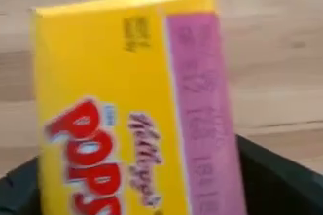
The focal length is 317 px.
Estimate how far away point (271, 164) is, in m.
0.08
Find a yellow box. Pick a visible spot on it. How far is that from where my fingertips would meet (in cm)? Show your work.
Where the fingertips would meet: at (149, 146), depth ~ 10.9 cm
Yellow box: at (51, 189), depth ~ 6.6 cm
Forward = object depth - fingertip depth = 6.6 - 10.9 = -4.3 cm
Right of the fingertips ~ -2.5 cm
Down from the fingertips ~ 0.2 cm
Straight-line distance = sqrt(forward**2 + right**2 + down**2) = sqrt((-4.3)**2 + (-2.5)**2 + 0.2**2) = 5.0 cm
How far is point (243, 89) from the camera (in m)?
0.19
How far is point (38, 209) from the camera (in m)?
0.07
